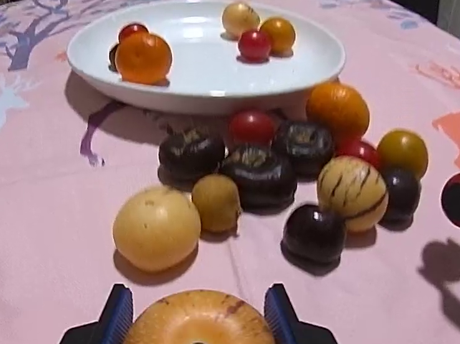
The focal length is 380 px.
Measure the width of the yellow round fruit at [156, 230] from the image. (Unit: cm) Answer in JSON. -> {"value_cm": 4.2}
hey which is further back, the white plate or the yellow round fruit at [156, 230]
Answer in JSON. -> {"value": "white plate"}
